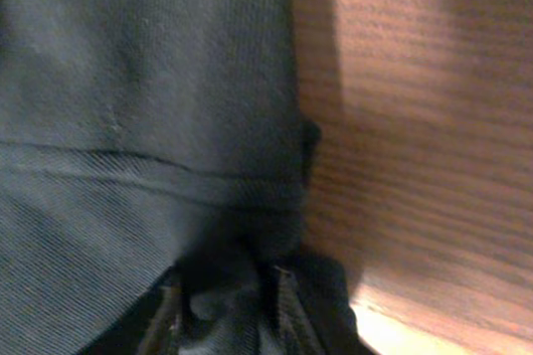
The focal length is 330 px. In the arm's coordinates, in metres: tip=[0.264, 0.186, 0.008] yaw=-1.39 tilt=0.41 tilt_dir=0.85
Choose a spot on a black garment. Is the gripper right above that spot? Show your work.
Black garment: pixel (111, 129)
Spot straight below the gripper: (240, 278)
Error right in the image ~ -0.048 m
Error up in the image ~ 0.046 m
Image right, in the arm's axes = (cos(yaw), sin(yaw)) = (cos(-1.39), sin(-1.39)) = (0.180, -0.984)
Image up, in the arm's axes = (-sin(yaw), cos(yaw)) = (0.984, 0.180)
Move = error right * image right + error up * image up = -0.048 * (0.180, -0.984) + 0.046 * (0.984, 0.180) = (0.037, 0.056) m
Target = tip + move = (0.264, 0.186) + (0.037, 0.056) = (0.301, 0.242) m
Distance to move = sqrt(0.037**2 + 0.056**2) = 0.067 m
Lined up (within 0.02 m)? 0.067 >= 0.02, so no
